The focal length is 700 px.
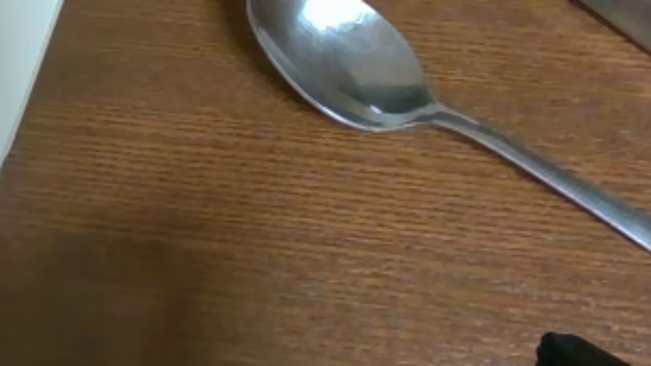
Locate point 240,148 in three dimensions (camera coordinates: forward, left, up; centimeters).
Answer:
(21.2, 2.6, 1.1)

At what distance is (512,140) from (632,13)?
6.6cm

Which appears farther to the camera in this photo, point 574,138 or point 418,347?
point 574,138

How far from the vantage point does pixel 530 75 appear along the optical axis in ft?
0.783

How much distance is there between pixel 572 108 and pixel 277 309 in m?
0.115

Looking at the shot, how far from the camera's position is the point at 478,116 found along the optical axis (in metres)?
0.229

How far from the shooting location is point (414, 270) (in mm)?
204

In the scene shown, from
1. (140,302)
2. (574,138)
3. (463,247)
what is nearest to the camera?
(140,302)

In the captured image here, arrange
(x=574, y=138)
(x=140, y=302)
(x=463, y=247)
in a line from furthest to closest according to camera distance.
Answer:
(x=574, y=138) > (x=463, y=247) > (x=140, y=302)

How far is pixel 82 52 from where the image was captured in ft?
0.717

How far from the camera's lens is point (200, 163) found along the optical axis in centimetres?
20.8

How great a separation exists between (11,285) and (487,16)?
177 millimetres

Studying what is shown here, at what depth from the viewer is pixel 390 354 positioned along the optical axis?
19.3cm

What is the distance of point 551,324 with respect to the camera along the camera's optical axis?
203 millimetres

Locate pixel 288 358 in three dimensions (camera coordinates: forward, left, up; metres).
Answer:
(0.188, 0.011, -0.045)

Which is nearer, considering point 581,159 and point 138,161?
point 138,161

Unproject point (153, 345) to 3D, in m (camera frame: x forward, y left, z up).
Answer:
(0.184, 0.046, -0.043)

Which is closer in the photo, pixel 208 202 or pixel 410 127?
pixel 208 202

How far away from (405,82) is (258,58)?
0.048m

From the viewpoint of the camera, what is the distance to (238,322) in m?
0.190

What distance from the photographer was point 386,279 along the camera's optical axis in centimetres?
20.2

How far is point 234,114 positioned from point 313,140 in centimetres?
2.6

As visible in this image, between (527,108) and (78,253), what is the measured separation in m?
0.146
